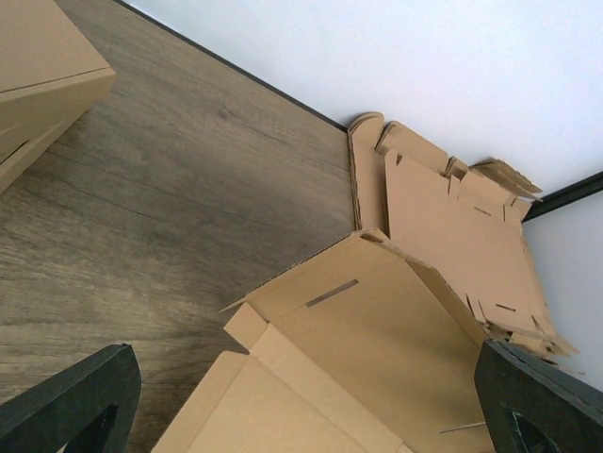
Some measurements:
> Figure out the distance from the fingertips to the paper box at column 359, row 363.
roughly 235 millimetres
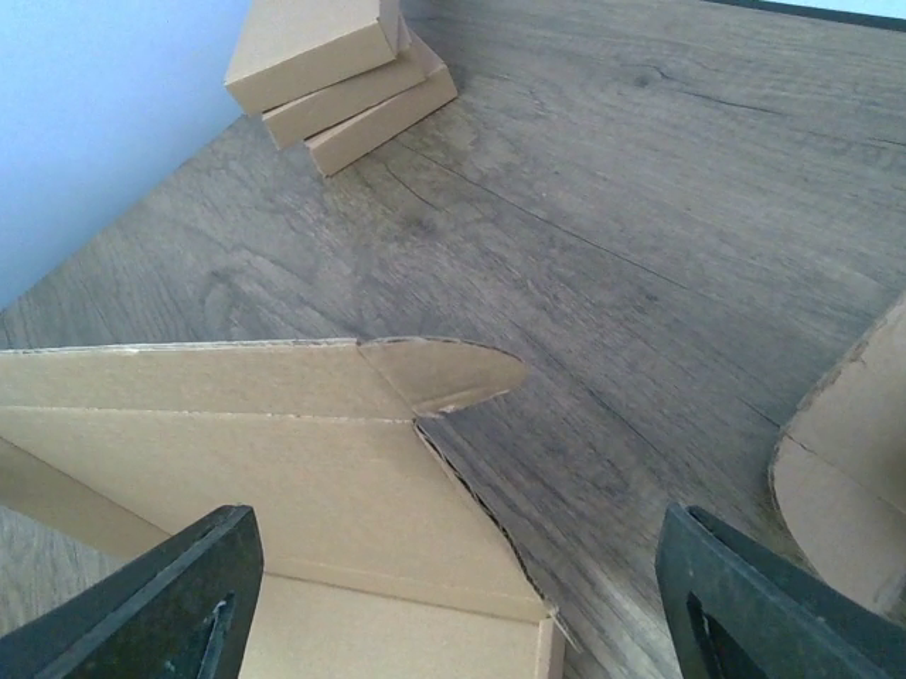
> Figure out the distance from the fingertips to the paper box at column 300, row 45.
roughly 414 millimetres
